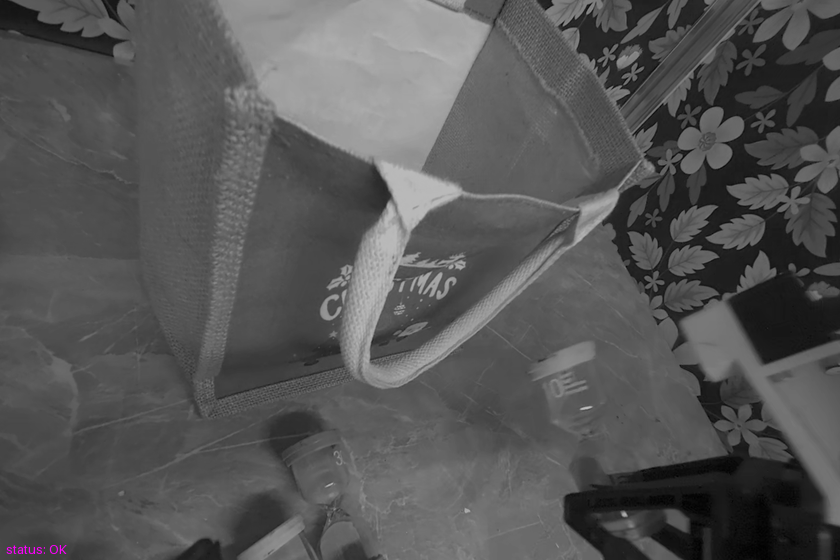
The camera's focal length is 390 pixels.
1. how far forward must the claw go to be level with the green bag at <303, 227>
10.3 cm
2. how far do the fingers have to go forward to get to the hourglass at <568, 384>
12.3 cm
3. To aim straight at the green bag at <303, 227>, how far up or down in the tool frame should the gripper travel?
up 5.2 cm
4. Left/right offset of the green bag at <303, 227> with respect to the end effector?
left 4.9 cm
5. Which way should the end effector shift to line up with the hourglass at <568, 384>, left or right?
right
